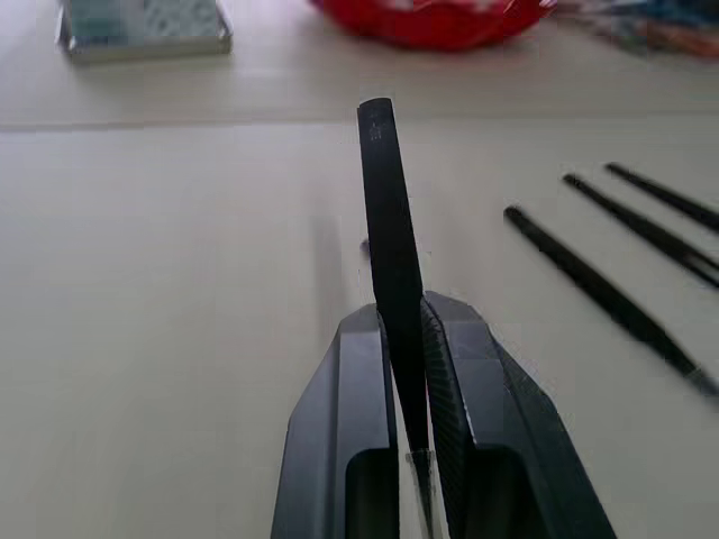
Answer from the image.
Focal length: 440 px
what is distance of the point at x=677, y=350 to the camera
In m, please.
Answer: 0.150 meters from the camera.
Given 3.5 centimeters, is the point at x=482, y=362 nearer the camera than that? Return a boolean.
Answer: false
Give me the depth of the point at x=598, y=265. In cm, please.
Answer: Roughly 17.5 centimeters from the viewpoint.
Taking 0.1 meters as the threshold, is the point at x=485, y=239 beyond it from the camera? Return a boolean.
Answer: true
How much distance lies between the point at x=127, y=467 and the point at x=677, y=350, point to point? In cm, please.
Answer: It's about 17.4 centimeters.
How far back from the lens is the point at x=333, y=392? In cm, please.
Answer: Roughly 6.9 centimeters.
